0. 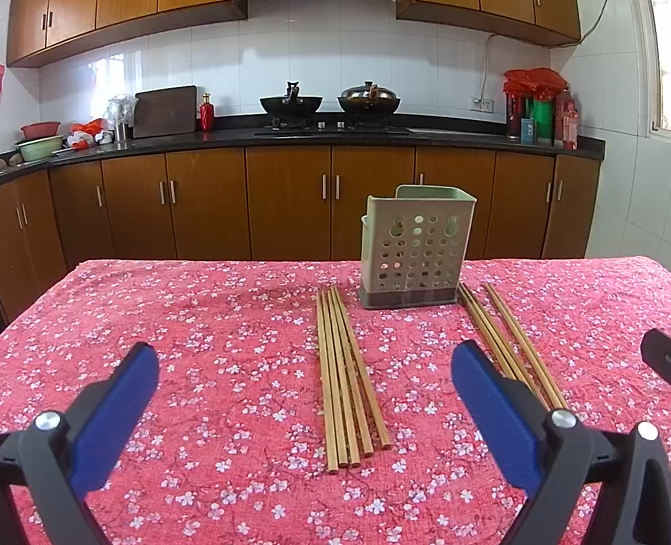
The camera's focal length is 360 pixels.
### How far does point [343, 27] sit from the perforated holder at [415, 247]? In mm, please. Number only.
1903

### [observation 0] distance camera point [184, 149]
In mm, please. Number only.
1428

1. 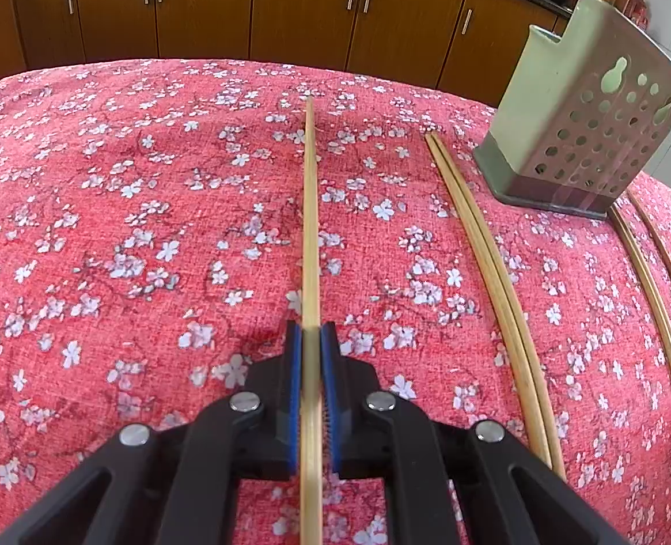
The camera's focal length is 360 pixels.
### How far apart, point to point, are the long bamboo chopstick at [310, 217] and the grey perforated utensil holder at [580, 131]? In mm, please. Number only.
169

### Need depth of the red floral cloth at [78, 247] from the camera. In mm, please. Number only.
130

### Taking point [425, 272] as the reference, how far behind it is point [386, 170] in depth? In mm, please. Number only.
40

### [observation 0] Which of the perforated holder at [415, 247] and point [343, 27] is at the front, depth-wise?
perforated holder at [415, 247]

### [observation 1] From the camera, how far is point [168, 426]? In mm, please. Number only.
101

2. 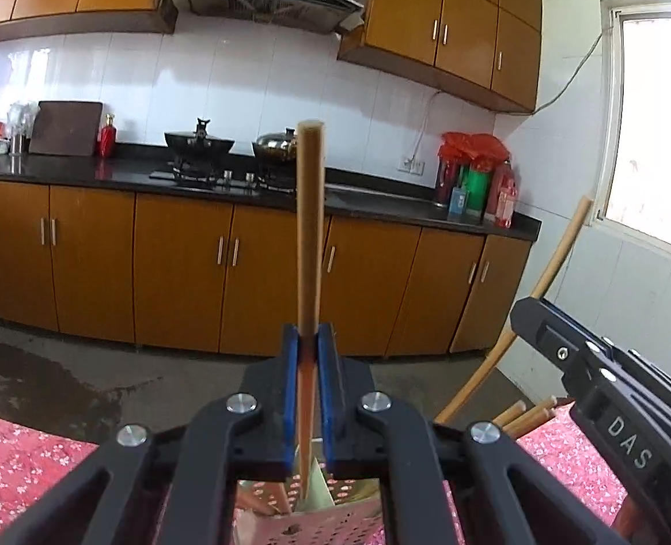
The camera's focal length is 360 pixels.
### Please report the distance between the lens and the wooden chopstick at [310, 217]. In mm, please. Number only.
91

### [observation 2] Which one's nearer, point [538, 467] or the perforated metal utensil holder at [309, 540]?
point [538, 467]

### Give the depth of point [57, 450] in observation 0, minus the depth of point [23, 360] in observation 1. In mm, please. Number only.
-43

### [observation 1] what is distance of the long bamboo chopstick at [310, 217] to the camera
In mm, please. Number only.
156

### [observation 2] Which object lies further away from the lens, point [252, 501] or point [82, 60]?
point [82, 60]

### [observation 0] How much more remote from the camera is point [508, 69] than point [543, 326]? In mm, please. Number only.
1435

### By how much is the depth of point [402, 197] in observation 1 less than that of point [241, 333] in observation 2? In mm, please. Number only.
1282

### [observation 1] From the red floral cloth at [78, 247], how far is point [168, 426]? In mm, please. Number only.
93

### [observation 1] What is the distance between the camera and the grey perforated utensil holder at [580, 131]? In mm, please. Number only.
161

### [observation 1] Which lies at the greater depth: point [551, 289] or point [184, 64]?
point [184, 64]

